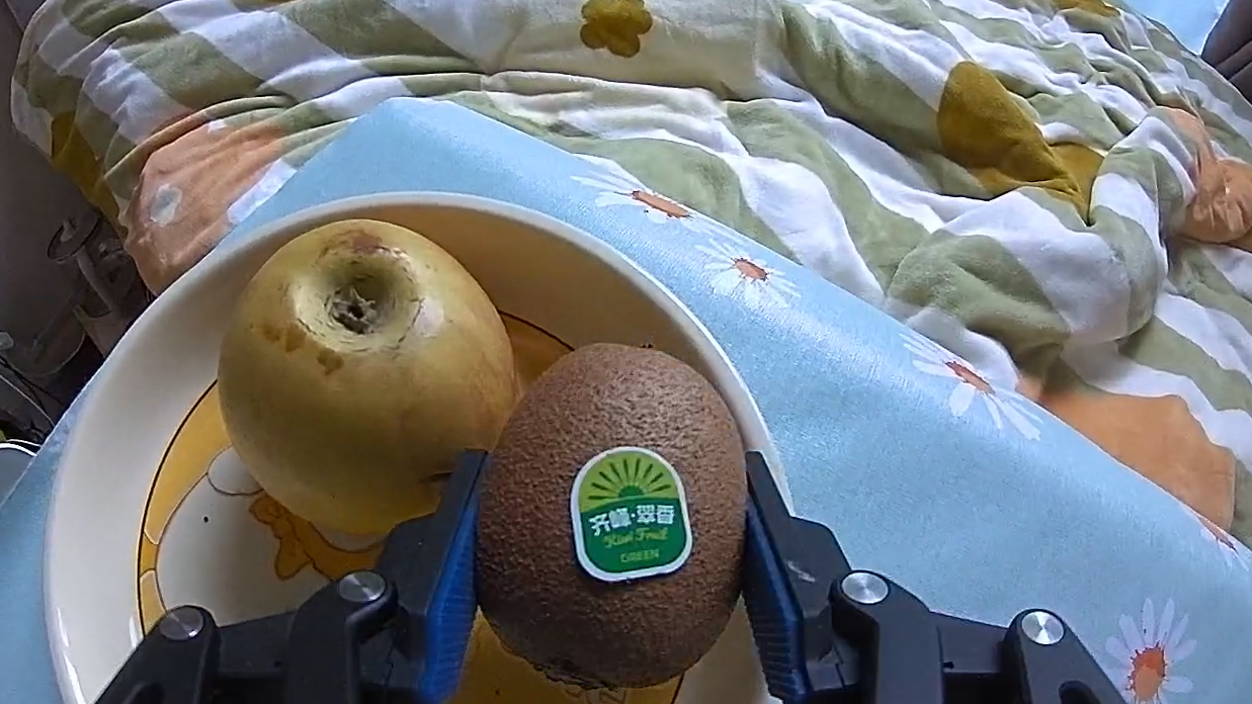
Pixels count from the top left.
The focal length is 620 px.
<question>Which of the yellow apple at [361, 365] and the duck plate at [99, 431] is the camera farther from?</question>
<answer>duck plate</answer>
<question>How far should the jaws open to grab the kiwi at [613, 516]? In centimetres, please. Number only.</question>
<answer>4.3</answer>
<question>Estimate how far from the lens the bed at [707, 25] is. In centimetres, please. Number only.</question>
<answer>50.1</answer>
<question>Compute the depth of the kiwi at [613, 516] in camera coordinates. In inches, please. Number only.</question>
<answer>3.5</answer>
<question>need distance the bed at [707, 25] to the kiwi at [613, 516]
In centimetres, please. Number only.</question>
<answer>50.7</answer>
